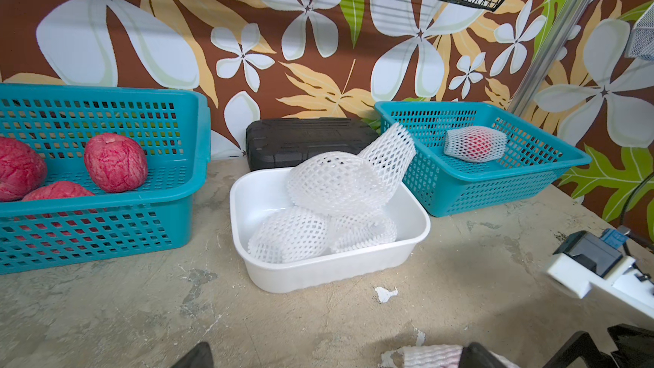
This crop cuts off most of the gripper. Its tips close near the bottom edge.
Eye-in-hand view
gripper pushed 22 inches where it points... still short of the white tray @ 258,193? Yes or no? No
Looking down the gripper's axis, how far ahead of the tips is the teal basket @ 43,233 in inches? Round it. 5
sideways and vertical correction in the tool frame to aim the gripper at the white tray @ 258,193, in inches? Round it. 4 to the left, 2 down
